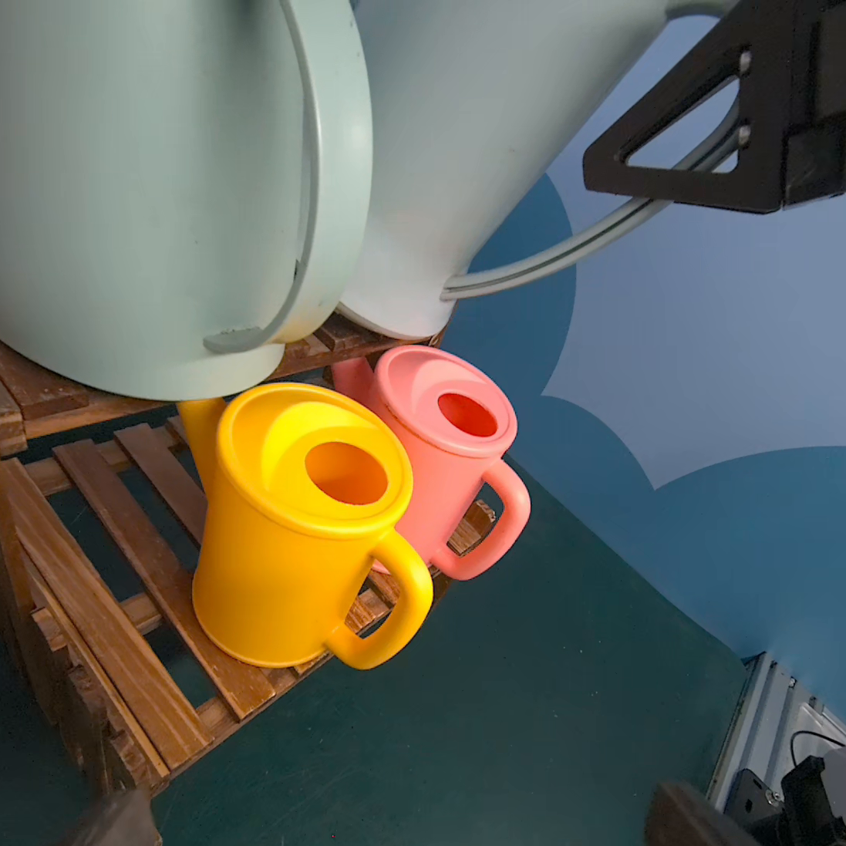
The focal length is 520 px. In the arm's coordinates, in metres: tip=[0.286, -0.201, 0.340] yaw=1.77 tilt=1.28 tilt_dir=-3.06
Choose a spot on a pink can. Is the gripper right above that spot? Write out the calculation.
Pink can: pixel (443, 383)
Going straight down, the gripper lands: below the picture
Gap right in the picture ~ 0.049 m
Gap up in the picture ~ 0.230 m
Picture right, in the arm's axes = (cos(yaw), sin(yaw)) = (cos(1.77), sin(1.77)) = (-0.198, 0.980)
Picture up, in the arm's axes = (-sin(yaw), cos(yaw)) = (-0.980, -0.198)
Move = gap right * picture right + gap up * picture up = 0.049 * (-0.198, 0.980) + 0.230 * (-0.980, -0.198) = (-0.235, 0.002) m
Goal = tip + move = (0.286, -0.201) + (-0.235, 0.002) = (0.051, -0.199) m
Distance to move = sqrt((-0.235)**2 + 0.002**2) = 0.235 m
Lined up (within 0.02 m)? 0.235 >= 0.02, so no
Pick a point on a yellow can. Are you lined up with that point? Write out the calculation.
Yellow can: pixel (304, 464)
Going straight down, the gripper lands: below the picture
Gap right in the picture ~ -0.023 m
Gap up in the picture ~ 0.136 m
Picture right, in the arm's axes = (cos(yaw), sin(yaw)) = (cos(1.77), sin(1.77)) = (-0.198, 0.980)
Picture up, in the arm's axes = (-sin(yaw), cos(yaw)) = (-0.980, -0.198)
Move = gap right * picture right + gap up * picture up = -0.023 * (-0.198, 0.980) + 0.136 * (-0.980, -0.198) = (-0.129, -0.049) m
Goal = tip + move = (0.286, -0.201) + (-0.129, -0.049) = (0.157, -0.250) m
Distance to move = sqrt((-0.129)**2 + (-0.049)**2) = 0.138 m
Lined up (within 0.02 m)? 0.138 >= 0.02, so no
